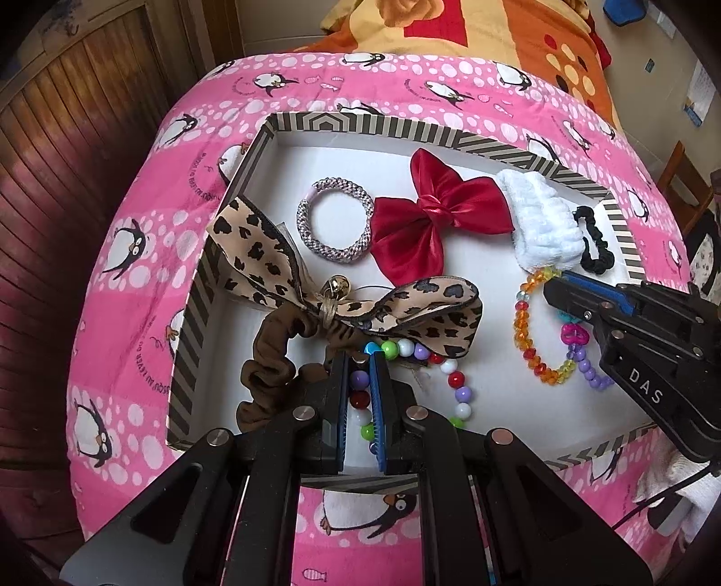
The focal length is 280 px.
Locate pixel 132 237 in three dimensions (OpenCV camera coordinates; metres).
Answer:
(-0.171, -0.044, 0.158)

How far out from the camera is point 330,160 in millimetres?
196

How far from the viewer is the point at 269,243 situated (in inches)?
4.83

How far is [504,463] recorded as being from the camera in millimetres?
56

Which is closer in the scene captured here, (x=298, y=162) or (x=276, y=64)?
(x=298, y=162)

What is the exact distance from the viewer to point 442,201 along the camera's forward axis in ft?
0.545

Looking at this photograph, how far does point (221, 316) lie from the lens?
0.141 m

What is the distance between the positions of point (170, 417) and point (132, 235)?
0.148 metres

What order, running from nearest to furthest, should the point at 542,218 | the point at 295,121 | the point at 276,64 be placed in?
the point at 542,218, the point at 295,121, the point at 276,64

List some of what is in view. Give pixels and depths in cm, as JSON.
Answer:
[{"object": "pink penguin sheet", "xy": [149, 235], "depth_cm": 15.9}]

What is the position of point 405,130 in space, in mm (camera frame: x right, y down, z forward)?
(37, -125, 183)

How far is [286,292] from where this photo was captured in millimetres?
129

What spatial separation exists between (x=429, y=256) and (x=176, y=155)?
0.227 metres

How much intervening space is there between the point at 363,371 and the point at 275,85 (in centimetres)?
29.3

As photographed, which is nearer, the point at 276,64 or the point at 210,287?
the point at 210,287

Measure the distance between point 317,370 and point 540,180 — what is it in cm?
20.5

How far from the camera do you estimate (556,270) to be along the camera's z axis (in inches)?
6.23

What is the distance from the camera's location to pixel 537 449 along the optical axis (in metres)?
0.128
